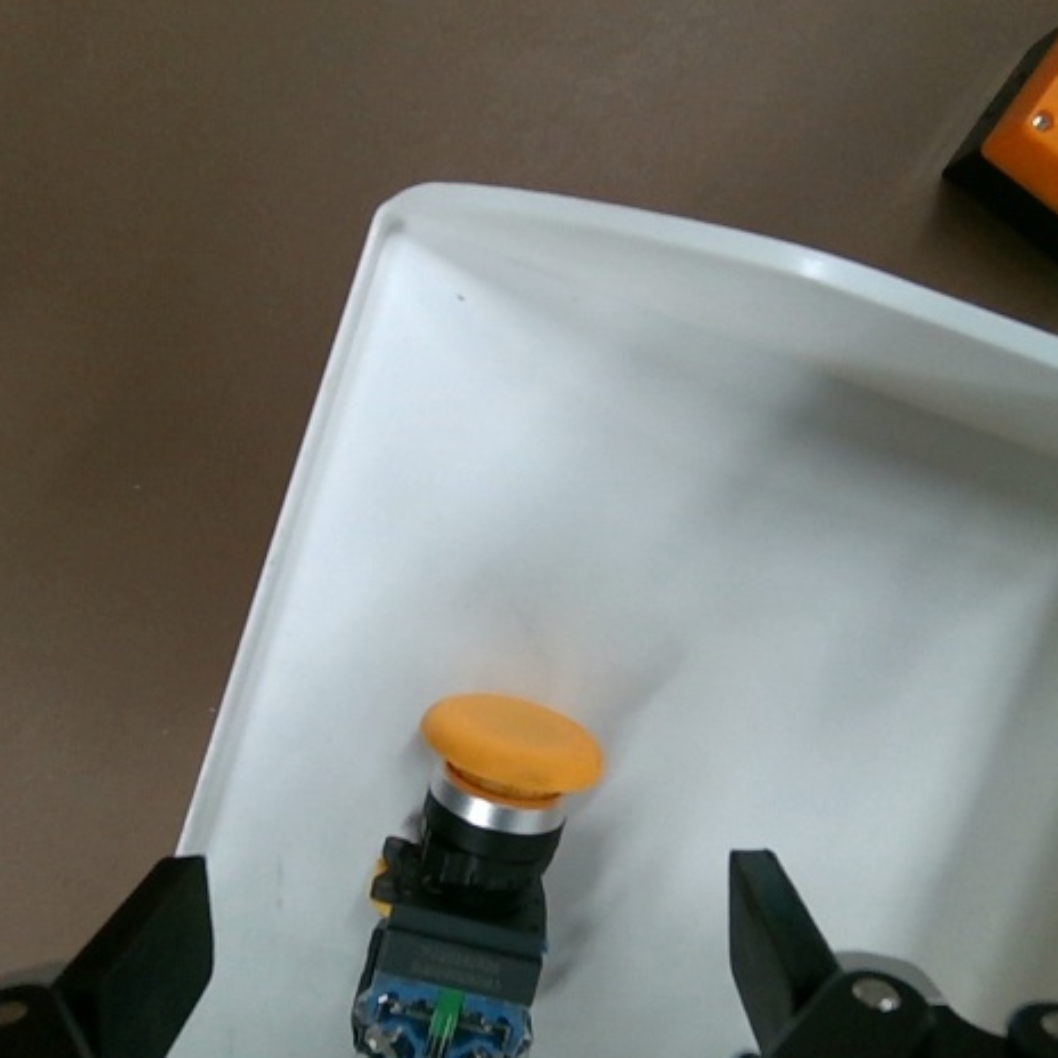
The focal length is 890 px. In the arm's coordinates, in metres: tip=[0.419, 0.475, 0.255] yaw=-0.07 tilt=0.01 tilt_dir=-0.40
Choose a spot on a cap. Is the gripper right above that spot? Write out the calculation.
Cap: at (511, 749)
Where the gripper would land: (470, 853)
Error right in the image ≈ 0.009 m
Error up in the image ≈ 0.021 m
Image right, in the arm's axes = (cos(yaw), sin(yaw)) = (cos(-0.07), sin(-0.07)) = (0.998, -0.070)
Image up, in the arm's axes = (-sin(yaw), cos(yaw)) = (0.070, 0.998)
Move = error right * image right + error up * image up = 0.009 * (0.998, -0.070) + 0.021 * (0.070, 0.998) = (0.010, 0.020) m
New position = tip + move = (0.419, 0.475) + (0.010, 0.020) = (0.429, 0.495) m
Distance to move = sqrt(0.010^2 + 0.020^2) = 0.022 m
Lined up (within 0.02 m)? 0.022 >= 0.02, so no
